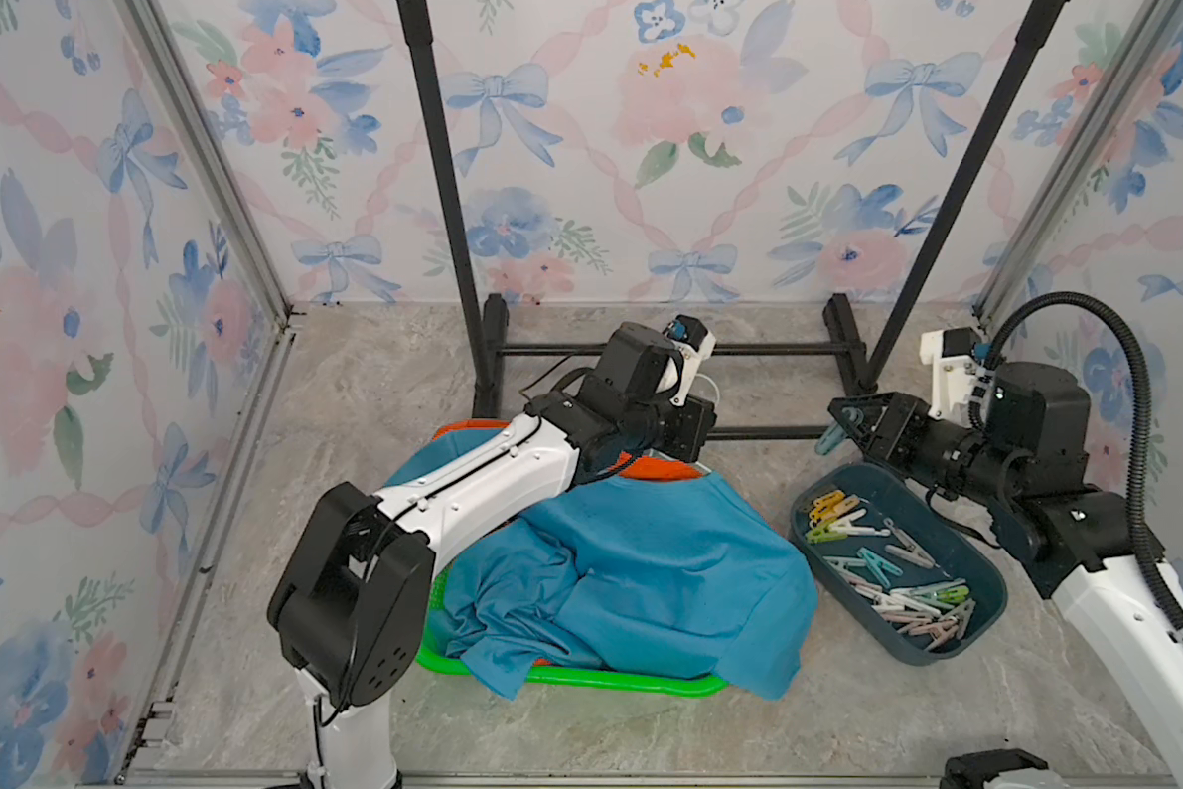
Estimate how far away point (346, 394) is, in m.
1.12
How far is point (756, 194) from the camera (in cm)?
111.3
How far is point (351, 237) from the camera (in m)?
1.17
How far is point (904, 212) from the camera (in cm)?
113.0
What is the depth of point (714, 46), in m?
0.94
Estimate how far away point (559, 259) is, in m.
1.20
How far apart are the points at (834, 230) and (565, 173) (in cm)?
43.5
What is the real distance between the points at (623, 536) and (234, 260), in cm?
76.7
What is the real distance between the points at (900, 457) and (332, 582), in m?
0.49
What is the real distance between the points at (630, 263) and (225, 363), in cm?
64.2
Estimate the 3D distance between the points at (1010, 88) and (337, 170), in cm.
85.3
